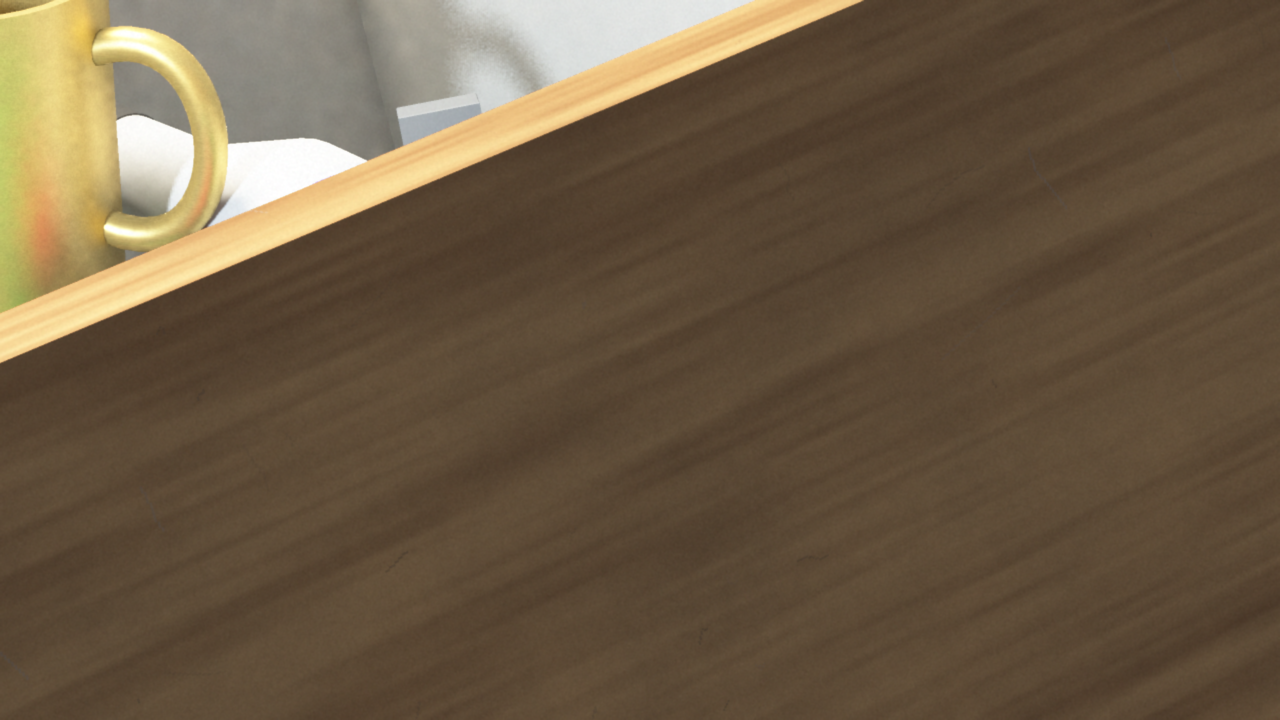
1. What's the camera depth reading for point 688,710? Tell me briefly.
Somewhere near 2.6 ft.
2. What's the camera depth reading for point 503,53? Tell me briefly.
Somewhere near 4.5 ft.
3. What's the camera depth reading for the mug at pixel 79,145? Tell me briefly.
Somewhere near 4.0 ft.
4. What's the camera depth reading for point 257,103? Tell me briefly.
Somewhere near 4.6 ft.
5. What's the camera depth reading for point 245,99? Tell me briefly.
Somewhere near 4.6 ft.
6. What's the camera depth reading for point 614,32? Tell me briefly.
Somewhere near 4.3 ft.
